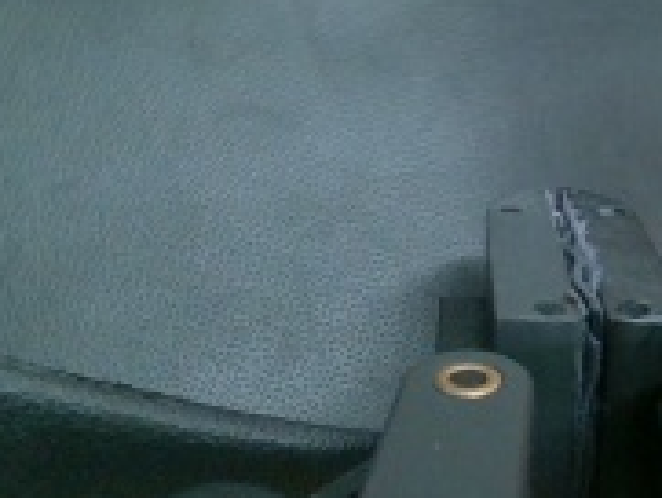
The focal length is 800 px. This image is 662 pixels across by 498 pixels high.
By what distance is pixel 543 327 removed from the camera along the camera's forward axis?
7.7 cm

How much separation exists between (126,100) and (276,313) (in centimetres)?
4.1

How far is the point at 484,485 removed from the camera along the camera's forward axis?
58 millimetres

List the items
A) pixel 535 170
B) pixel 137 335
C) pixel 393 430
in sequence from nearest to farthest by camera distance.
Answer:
pixel 393 430, pixel 137 335, pixel 535 170

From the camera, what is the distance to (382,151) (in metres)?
0.127

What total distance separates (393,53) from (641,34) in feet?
0.160

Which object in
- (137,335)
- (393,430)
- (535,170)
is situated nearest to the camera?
(393,430)

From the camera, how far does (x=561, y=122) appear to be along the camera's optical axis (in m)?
0.134

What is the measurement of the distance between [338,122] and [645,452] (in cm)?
7.3

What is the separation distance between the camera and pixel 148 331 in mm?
109

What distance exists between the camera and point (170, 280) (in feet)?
0.369

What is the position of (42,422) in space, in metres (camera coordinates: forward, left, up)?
(0.081, 0.027, -0.016)

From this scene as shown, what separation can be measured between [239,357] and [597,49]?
3.42 inches

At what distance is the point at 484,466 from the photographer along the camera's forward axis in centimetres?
6.0

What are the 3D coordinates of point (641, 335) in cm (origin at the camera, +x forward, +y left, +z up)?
(7.4, -3.0, -0.8)

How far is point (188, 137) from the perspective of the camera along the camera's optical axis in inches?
4.89

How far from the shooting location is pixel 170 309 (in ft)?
0.362

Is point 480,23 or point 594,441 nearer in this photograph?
point 594,441

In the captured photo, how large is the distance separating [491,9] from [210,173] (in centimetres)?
6.2

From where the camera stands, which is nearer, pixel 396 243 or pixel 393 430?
pixel 393 430

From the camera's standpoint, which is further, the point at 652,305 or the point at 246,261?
the point at 246,261

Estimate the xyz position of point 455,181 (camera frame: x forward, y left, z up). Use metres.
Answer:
(0.126, -0.020, 0.011)

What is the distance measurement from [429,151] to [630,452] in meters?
0.064
